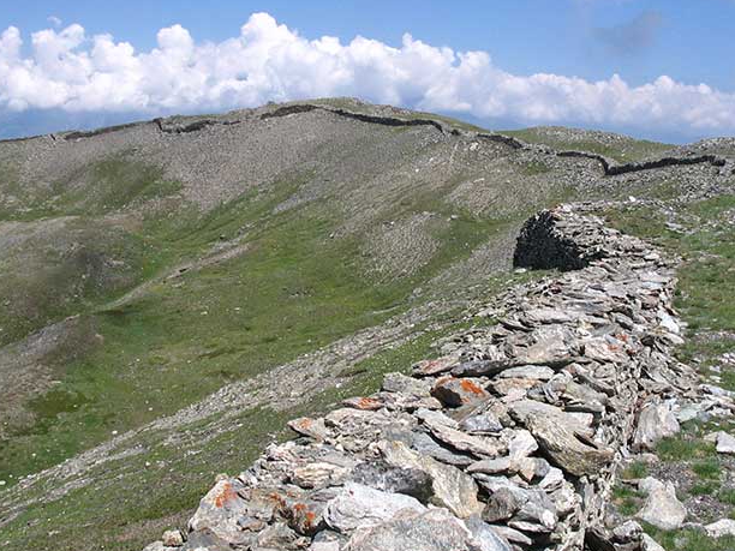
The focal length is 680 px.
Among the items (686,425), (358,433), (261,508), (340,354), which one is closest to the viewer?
(261,508)

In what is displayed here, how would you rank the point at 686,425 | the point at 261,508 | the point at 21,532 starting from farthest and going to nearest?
the point at 21,532, the point at 686,425, the point at 261,508

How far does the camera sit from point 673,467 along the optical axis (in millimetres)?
17452

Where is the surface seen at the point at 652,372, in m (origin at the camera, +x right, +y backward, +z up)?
(9.51, -21.98, -3.25)

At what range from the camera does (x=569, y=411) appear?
1551 cm

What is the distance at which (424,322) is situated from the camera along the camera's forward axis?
43.8m

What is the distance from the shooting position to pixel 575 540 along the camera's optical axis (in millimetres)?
12770

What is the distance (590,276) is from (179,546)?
25.4m

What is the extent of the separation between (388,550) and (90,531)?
1996cm

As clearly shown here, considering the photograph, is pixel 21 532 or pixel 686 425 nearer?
pixel 686 425

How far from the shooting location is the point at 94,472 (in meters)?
37.8

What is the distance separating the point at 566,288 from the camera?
29.1m

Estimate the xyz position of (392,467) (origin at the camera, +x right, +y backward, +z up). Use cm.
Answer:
(44, -1184, -336)

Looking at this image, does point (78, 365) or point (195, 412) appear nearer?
point (195, 412)

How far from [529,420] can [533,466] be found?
4.53ft

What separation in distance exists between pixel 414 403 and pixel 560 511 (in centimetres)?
503

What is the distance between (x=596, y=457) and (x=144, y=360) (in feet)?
195

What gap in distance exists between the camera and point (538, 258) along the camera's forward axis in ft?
176

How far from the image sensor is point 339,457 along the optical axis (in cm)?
1369

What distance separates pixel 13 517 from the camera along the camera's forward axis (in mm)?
34135

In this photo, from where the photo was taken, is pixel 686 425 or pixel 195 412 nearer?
pixel 686 425

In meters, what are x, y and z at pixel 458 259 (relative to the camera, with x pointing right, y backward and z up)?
(10.33, -76.18, 1.75)

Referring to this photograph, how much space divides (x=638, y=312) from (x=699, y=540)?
527 inches
